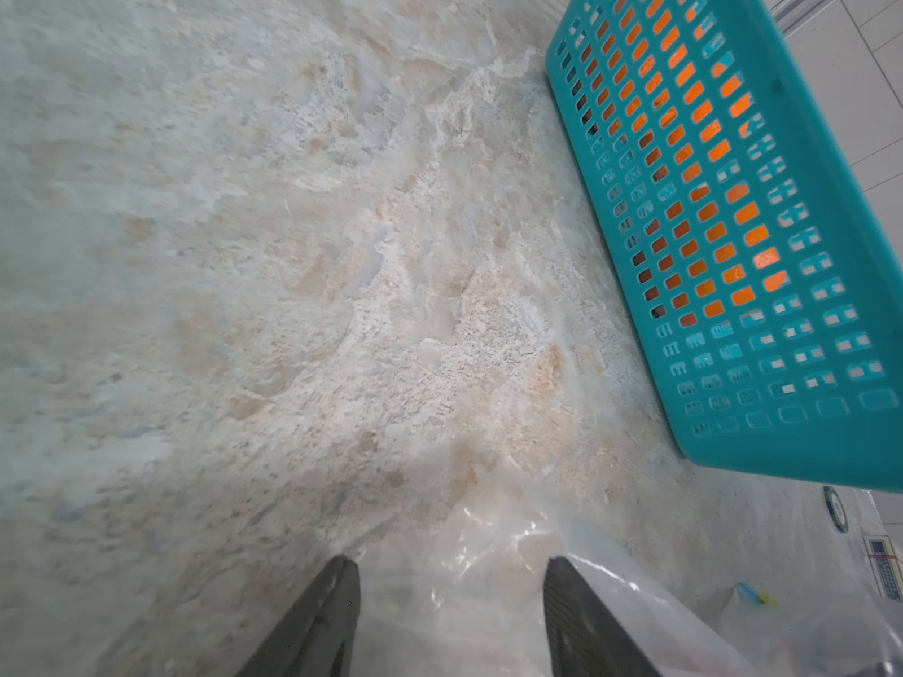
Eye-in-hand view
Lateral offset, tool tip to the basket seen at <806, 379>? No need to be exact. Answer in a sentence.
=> Centering the tool tip on the basket calls for a sideways translation of 150 millimeters to the right.
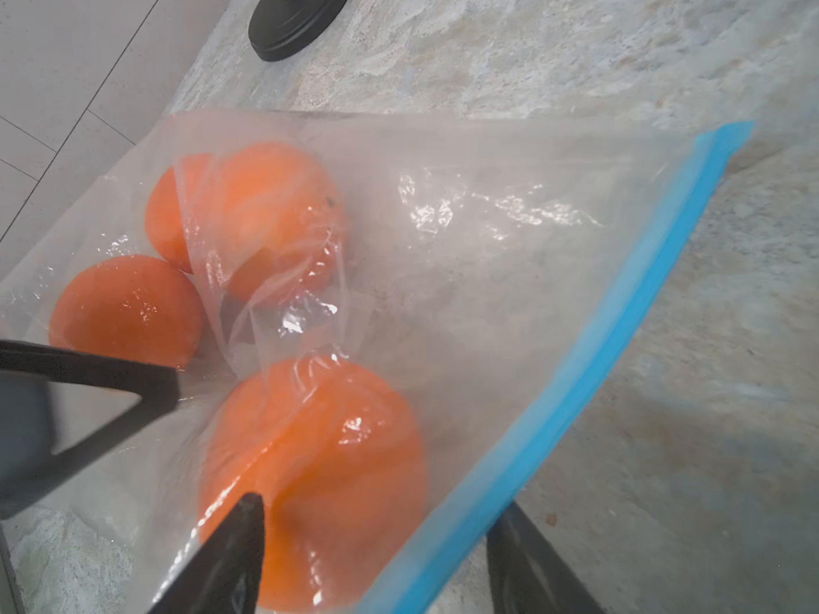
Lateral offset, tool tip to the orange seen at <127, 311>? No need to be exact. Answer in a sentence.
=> Centering the tool tip on the orange seen at <127, 311> calls for a sideways translation of 120 millimeters to the left.
